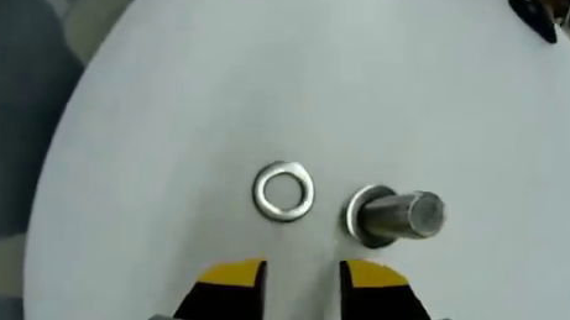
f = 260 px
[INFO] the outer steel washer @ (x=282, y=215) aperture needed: 3.5 cm
